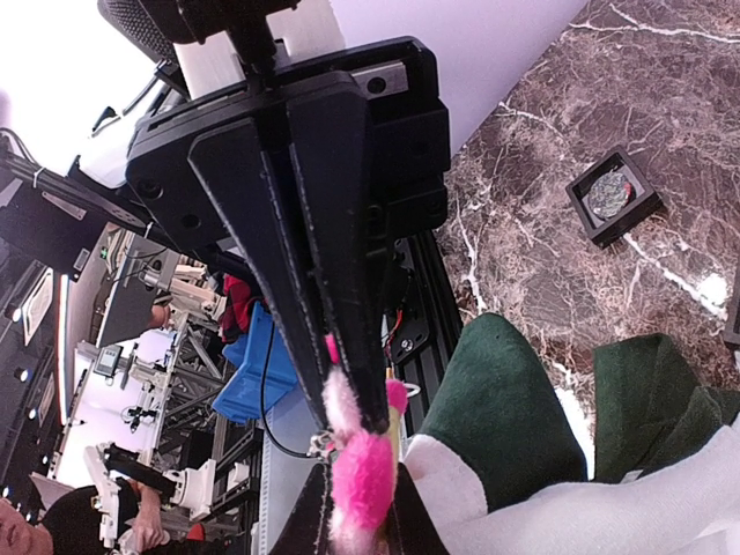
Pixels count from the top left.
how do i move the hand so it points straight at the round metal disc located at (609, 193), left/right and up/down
20.9cm right and 3.0cm up
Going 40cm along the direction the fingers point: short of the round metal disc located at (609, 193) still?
no
